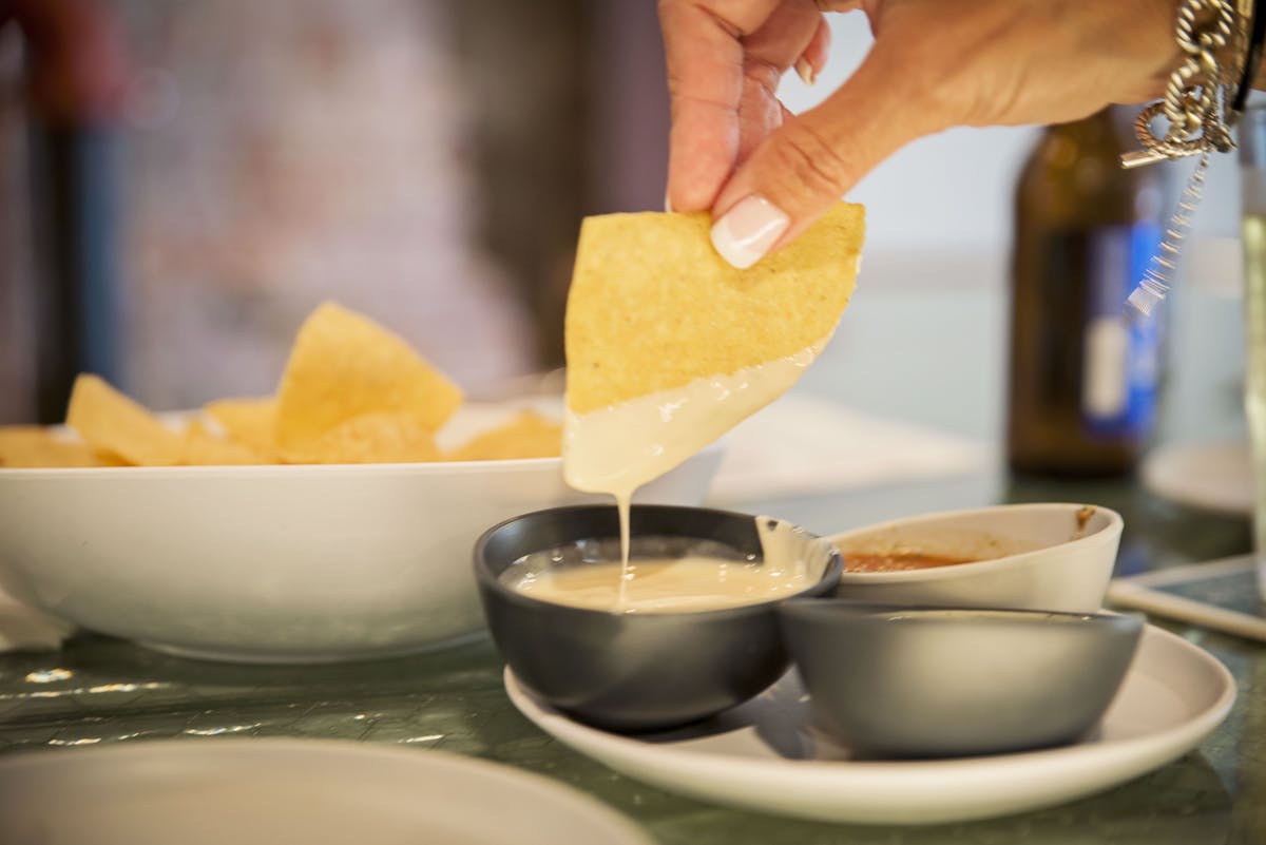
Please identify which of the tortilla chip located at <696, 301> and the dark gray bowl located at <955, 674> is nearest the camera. dark gray bowl
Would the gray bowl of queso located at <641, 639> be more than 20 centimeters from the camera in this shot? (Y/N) Y
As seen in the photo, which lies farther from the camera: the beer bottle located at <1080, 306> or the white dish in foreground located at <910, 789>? beer bottle
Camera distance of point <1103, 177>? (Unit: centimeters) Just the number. 82.0
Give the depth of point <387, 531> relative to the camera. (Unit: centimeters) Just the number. 48.4
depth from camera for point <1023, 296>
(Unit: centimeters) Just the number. 85.1
